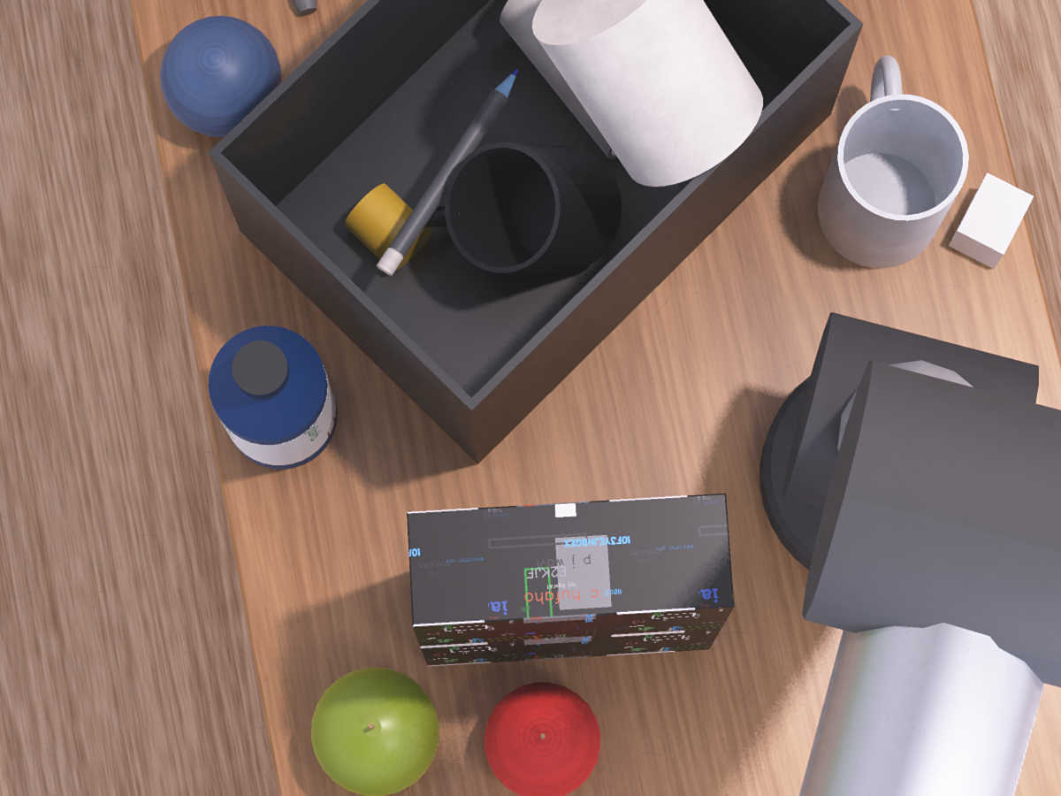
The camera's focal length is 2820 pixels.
* **the block located at (990, 221)–the ball located at (217, 73) distance (metres):** 0.5
* **the mug located at (891, 175)–the spot at pixel (125, 562) distance (metres):** 0.8
* **the spot at pixel (529, 79)–the box located at (569, 578) distance (metres):** 0.4
* **the spot at pixel (264, 337)–the spot at pixel (681, 483) distance (metres):** 0.3
* **the spot at pixel (836, 574)–the spot at pixel (561, 248) distance (metres):** 0.6
* **range delta the block located at (990, 221) minus the box located at (569, 578) (metres):** 0.2
* **lens-to-mug located at (891, 175) distance (metres):** 1.7
